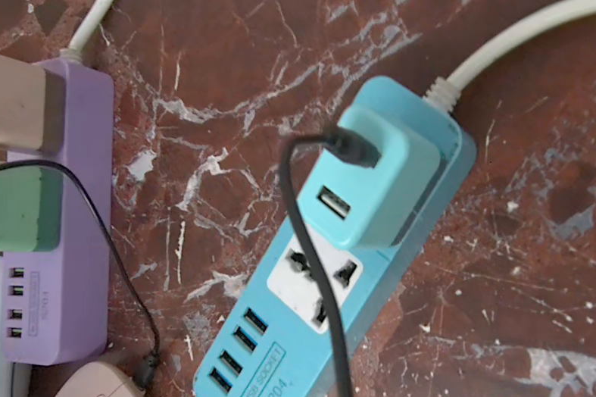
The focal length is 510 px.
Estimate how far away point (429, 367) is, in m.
0.225
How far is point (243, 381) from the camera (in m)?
0.228
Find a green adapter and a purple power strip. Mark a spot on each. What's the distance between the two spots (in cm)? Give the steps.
Green adapter: pixel (7, 207), depth ≈ 25.0 cm
Purple power strip: pixel (57, 282), depth ≈ 27.7 cm
Gap in the image plane ≈ 3.9 cm
Depth gap = 27.7 - 25.0 = 2.7 cm
Straight-line distance = √(gap in the image plane² + depth gap²) = √(3.9² + 2.7²) = 4.7 cm
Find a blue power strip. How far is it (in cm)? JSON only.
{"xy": [264, 374], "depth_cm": 22.3}
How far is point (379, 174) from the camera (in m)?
0.160
